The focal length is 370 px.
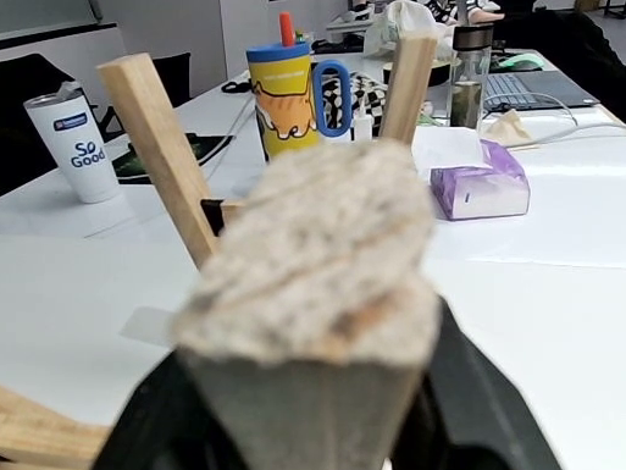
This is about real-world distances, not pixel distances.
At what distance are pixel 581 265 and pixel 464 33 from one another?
360mm

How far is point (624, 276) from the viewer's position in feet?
1.141

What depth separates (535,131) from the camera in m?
0.649

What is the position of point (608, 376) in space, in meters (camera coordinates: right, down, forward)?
(0.215, 0.103, 0.260)

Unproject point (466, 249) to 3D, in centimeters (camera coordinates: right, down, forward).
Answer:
(17.3, 1.7, 41.7)

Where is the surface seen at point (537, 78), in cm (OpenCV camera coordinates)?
(54.9, -37.8, 94.8)

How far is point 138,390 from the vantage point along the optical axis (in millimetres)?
61

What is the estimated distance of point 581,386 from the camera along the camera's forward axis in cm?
25.7

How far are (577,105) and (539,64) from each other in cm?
39.8

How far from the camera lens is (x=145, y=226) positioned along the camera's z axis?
561mm

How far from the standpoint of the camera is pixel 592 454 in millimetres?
216

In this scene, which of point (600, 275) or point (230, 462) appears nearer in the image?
point (230, 462)

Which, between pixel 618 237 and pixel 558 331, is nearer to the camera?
pixel 558 331

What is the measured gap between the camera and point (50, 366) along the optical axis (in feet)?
1.100

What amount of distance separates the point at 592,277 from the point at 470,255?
11.0 centimetres

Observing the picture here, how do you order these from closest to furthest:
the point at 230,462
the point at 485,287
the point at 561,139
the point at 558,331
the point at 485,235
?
the point at 230,462, the point at 558,331, the point at 485,287, the point at 485,235, the point at 561,139

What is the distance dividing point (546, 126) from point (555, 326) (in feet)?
1.563

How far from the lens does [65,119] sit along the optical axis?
0.586 metres

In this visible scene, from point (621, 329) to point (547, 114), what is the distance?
1.755ft

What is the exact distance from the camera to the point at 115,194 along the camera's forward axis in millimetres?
677

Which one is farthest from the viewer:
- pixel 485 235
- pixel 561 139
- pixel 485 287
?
pixel 561 139

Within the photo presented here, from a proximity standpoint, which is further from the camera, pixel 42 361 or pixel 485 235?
pixel 485 235

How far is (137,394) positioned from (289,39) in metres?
0.478
